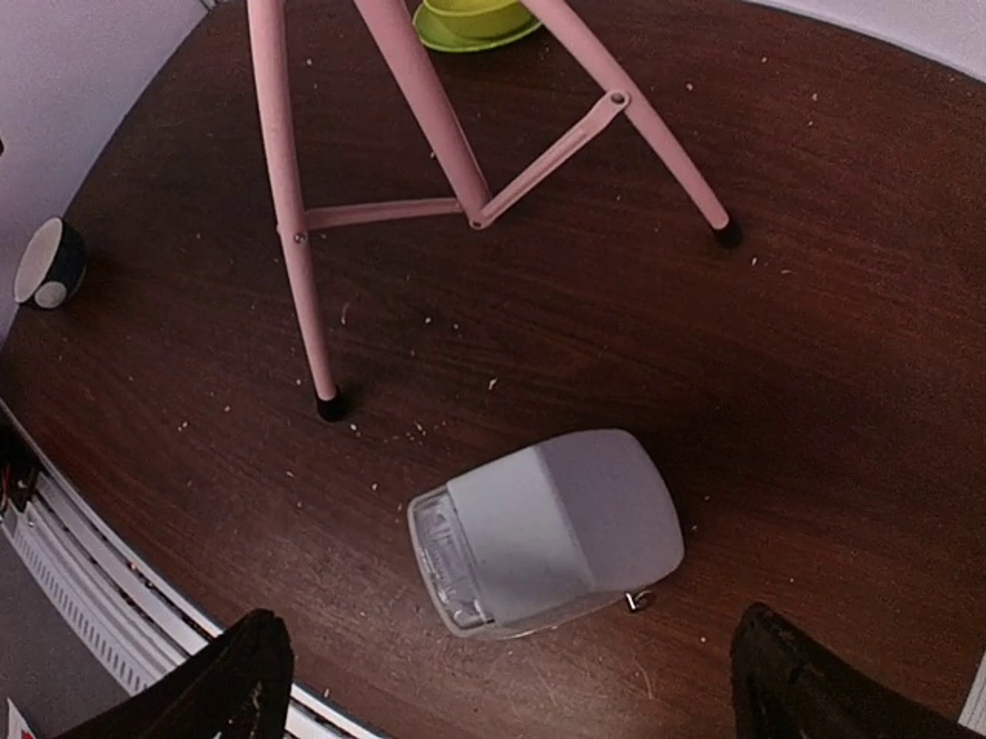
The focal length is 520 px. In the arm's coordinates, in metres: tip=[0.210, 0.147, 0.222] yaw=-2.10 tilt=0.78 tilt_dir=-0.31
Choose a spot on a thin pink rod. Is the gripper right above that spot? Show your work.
Thin pink rod: pixel (268, 45)
Going straight down, the gripper lands at: (526, 631)
Error right in the image: about -0.084 m
Error up in the image: about 0.186 m
Image right, in the arm's axes = (cos(yaw), sin(yaw)) = (cos(-2.10), sin(-2.10)) = (-0.505, -0.863)
Image up, in the arm's axes = (-sin(yaw), cos(yaw)) = (0.863, -0.505)
Move = error right * image right + error up * image up = -0.084 * (-0.505, -0.863) + 0.186 * (0.863, -0.505) = (0.203, -0.021) m
Goal = tip + move = (0.210, 0.147) + (0.203, -0.021) = (0.413, 0.126) m
Length of the move = sqrt(0.203^2 + (-0.021)^2) = 0.204 m
Lined up (within 0.02 m)? 0.204 >= 0.02, so no
